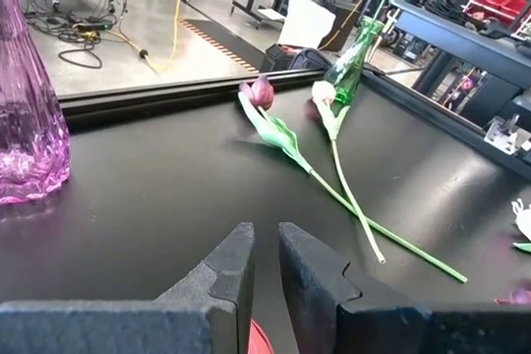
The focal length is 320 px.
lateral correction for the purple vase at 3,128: left
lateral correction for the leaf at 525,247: right
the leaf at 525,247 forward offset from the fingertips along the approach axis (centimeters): 21.4
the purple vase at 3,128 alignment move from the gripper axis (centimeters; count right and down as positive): [-14.0, -2.3]
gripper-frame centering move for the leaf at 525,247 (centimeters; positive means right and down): [31.3, 13.8]
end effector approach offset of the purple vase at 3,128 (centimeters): 7.5
